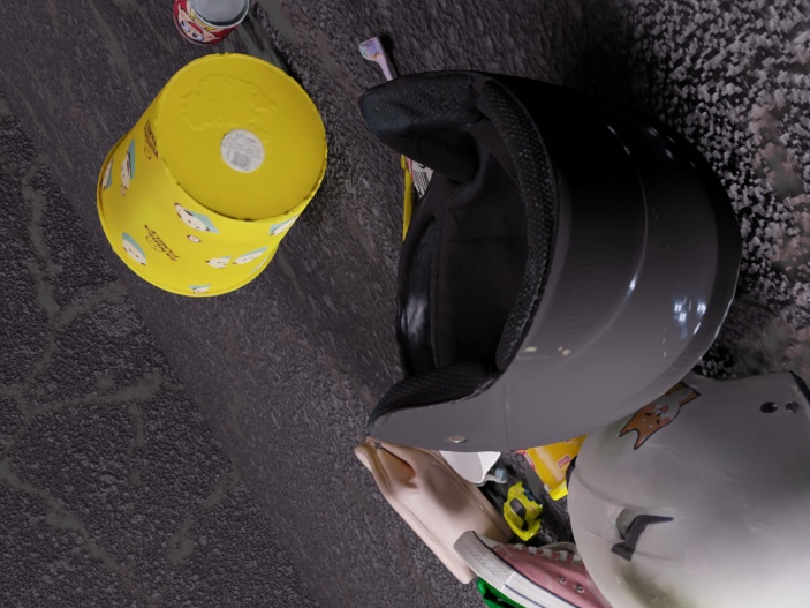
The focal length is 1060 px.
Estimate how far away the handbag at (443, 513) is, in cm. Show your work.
Opposite edges: (358, 444), (476, 576)
Real size ≈ 22.5 cm
Size in the image = √((476 − 358)² + (576 − 444)²) = 177 px
Distance = focal length × real size ÷ size in the image = 1060 × 22.5 ÷ 177 = 134.7 cm
